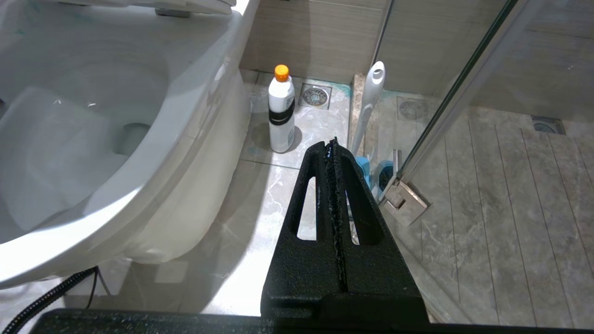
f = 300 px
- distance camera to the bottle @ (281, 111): 682 mm.
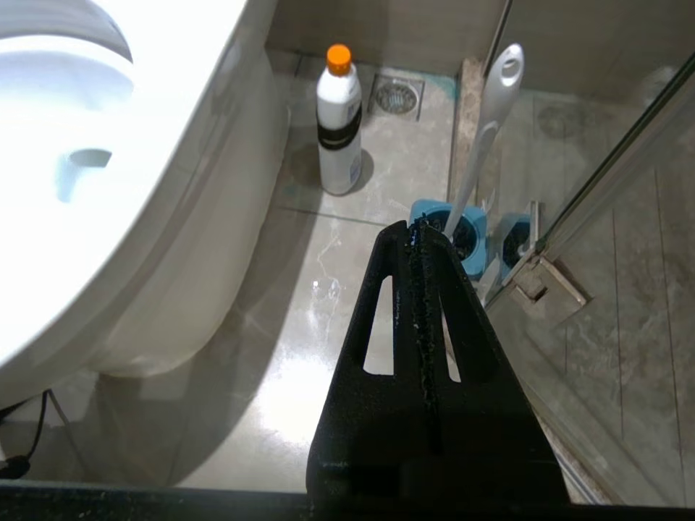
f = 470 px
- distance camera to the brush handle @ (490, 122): 391 mm.
